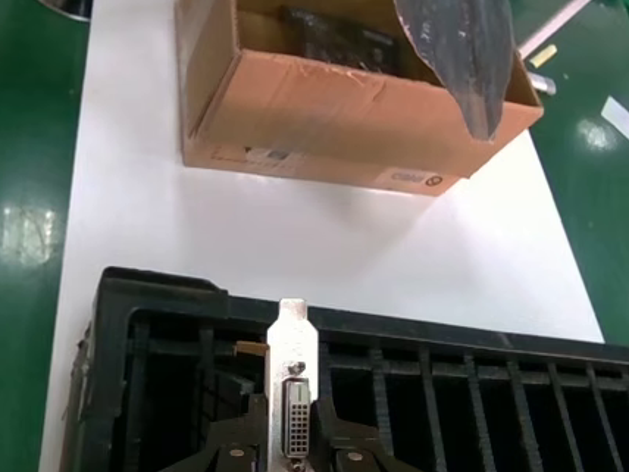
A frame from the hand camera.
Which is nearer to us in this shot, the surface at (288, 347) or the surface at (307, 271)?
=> surface at (288, 347)
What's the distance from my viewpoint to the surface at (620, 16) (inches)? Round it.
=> 119
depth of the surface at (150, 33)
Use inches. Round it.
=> 24
